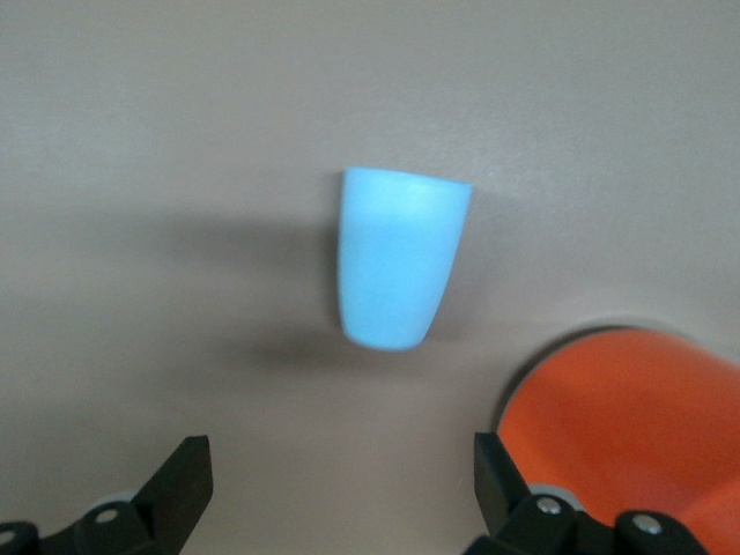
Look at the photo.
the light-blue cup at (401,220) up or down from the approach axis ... up
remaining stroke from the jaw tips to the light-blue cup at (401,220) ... 4 in
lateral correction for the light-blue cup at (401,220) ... right
